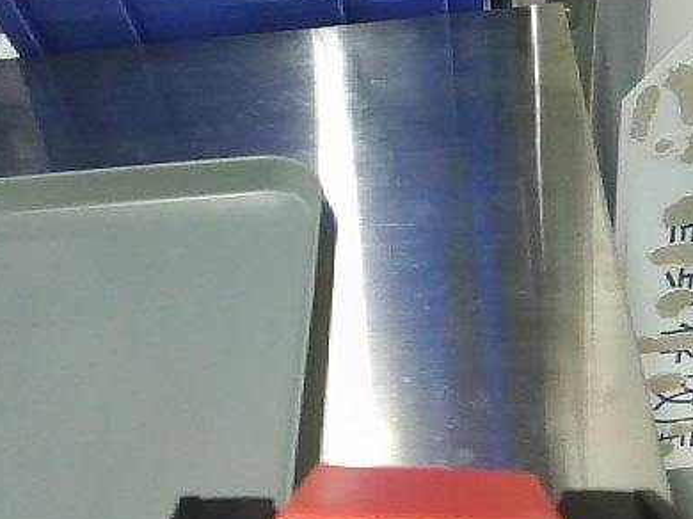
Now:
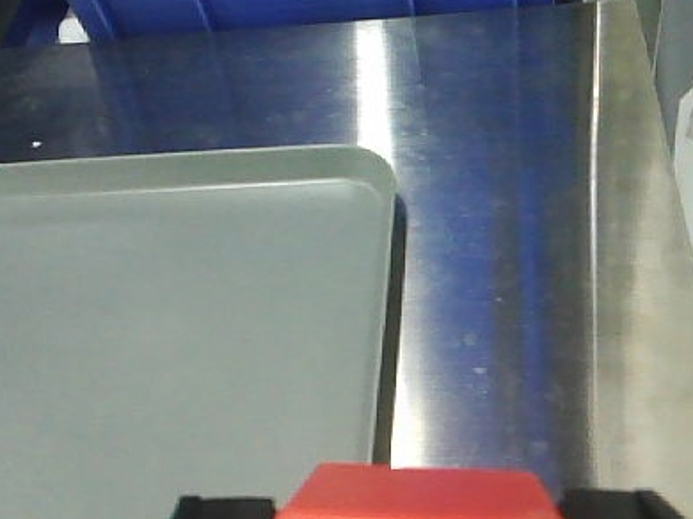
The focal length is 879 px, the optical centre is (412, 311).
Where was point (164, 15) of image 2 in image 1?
[93, 28]
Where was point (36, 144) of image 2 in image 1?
out of view
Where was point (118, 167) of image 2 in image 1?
[42, 186]
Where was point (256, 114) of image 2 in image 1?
[186, 127]
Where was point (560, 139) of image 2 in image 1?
[489, 145]
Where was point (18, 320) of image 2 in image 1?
out of view
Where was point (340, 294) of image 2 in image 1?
[267, 307]
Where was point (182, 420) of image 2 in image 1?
[105, 442]
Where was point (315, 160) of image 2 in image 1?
[243, 173]
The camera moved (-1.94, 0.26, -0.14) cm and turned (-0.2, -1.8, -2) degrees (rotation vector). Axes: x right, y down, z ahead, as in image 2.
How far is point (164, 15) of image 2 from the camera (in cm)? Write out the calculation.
Same point in image 1: (93, 28)
Lens distortion: small
With the camera's turn undone = (93, 28) rotated by (0.2, 1.8, 2) degrees = (134, 17)
Disparity in x = 134 − 164 = -30 px
Pixels from centre = 134 − 412 = -278 px
Depth = (focal length × move right − pixels from centre × move ahead) / disparity = (879 × (-1.94) − (-278) × (-0.14)) / (-30) = (-1705.26 − 38.92) / (-30) = -1744.18 / (-30) = 58.1 cm
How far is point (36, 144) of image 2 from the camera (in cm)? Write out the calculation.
Same point in image 1: out of view, so can't triangulate
Depth ≈ 51.0 cm
